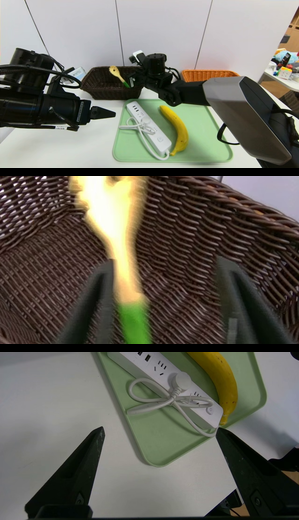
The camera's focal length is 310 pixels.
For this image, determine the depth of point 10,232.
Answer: 12.0 inches
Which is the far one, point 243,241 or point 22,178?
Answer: point 22,178
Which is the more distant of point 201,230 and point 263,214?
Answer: point 201,230
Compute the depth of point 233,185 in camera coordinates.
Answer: 9.5 inches
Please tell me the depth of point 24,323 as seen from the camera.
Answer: 9.8 inches
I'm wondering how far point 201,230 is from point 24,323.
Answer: 6.5 inches
